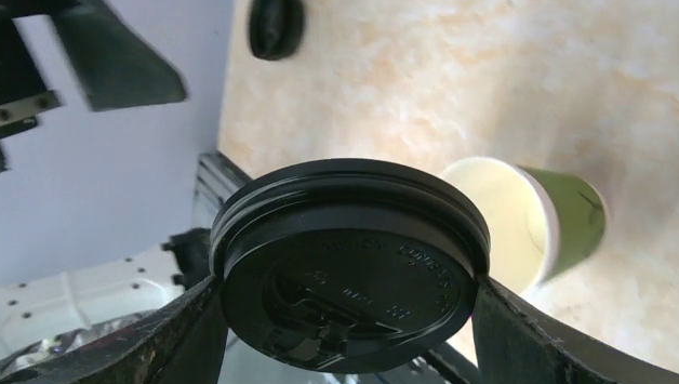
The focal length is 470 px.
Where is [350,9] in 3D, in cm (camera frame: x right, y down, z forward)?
(1.3, -19.8, 51.8)

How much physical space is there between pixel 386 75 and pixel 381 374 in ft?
1.046

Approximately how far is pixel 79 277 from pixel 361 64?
378 mm

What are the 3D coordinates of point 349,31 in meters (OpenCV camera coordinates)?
(0.012, -0.174, 0.520)

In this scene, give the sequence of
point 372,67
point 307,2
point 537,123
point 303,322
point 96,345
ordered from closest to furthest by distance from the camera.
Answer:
1. point 96,345
2. point 303,322
3. point 537,123
4. point 372,67
5. point 307,2

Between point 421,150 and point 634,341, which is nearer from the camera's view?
point 634,341

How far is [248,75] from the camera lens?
0.711m

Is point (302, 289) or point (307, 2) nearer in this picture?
point (302, 289)

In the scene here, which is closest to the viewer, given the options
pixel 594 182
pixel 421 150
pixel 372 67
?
pixel 594 182

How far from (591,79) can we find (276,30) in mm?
384

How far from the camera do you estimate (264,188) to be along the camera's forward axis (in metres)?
0.124

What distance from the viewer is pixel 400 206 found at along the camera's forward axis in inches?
4.79

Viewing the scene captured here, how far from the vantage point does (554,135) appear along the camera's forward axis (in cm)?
33.8

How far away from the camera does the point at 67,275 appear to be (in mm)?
508

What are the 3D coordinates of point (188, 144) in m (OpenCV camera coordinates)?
(-0.265, -0.083, 0.848)

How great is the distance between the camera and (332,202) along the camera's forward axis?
0.120m

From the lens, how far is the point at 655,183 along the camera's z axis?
285 millimetres

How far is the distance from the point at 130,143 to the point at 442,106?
56.8 centimetres

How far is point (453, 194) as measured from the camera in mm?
127

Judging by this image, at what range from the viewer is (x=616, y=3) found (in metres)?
0.302

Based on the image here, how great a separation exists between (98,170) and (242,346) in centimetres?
36.8

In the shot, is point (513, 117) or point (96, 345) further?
point (513, 117)

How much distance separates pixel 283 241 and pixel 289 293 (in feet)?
0.073
